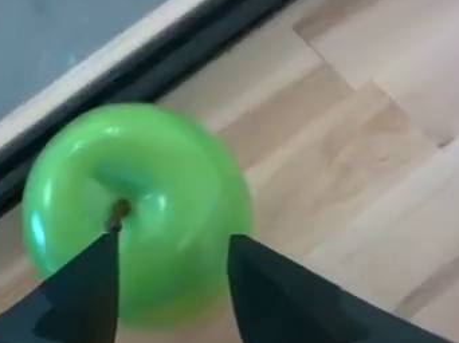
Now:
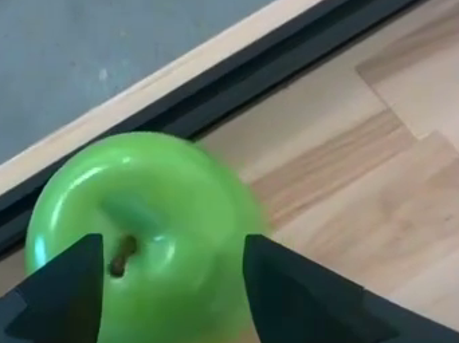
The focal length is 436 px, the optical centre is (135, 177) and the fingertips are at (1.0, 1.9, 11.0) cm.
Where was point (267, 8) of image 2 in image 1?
out of view
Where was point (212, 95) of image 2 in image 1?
[167, 54]
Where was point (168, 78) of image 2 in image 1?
[123, 45]
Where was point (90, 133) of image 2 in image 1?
[50, 105]
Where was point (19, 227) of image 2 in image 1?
out of view
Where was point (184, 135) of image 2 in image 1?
[145, 98]
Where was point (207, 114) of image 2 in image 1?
[164, 74]
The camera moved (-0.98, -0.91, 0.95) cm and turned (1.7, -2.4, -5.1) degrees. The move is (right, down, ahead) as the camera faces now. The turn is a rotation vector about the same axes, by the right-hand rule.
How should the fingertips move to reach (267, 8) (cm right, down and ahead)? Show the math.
Match in image 1: out of view, so can't triangulate
Depth by eye ≈ 19.8 cm
Right of the camera = (x - centre x) × depth / focal length = (267 - 135) × 19.8 / 436 = 6.0 cm
Down from the camera = (y - centre y) × depth / focal length = (8 - 177) × 19.8 / 436 = -7.7 cm
From the fingertips = (right, down, depth) - fingertips = (6.0, -7.7, 19.8) - (1.0, 1.9, 11.0) = (5.0, -9.6, 8.8) cm
If I closed now, would that point be between the fingertips? no
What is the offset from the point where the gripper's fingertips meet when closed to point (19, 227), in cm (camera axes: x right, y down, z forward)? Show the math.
Match in image 1: out of view, so can't triangulate
Depth by eye ≈ 18.6 cm
Right of the camera = (x - centre x) × depth / focal length = (19 - 135) × 18.6 / 436 = -4.9 cm
Down from the camera = (y - centre y) × depth / focal length = (227 - 177) × 18.6 / 436 = 2.1 cm
From the fingertips = (right, down, depth) - fingertips = (-4.9, 2.1, 18.6) - (1.0, 1.9, 11.0) = (-5.9, 0.2, 7.6) cm
If I closed now, would that point be between the fingertips? no
